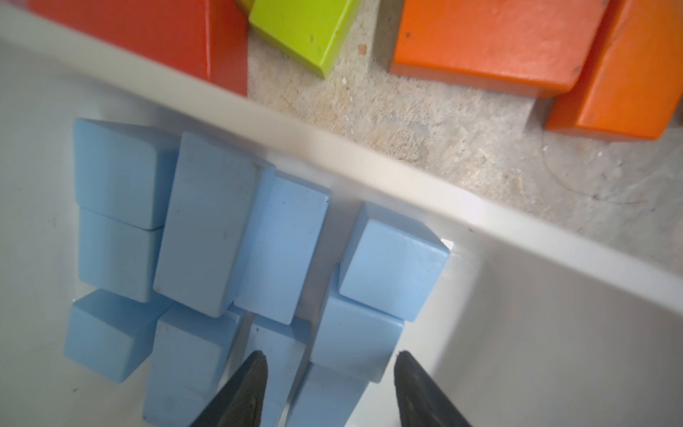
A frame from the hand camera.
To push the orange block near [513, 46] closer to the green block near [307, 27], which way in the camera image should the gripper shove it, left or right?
left

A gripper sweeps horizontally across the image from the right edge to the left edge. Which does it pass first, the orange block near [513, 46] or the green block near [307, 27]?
the orange block

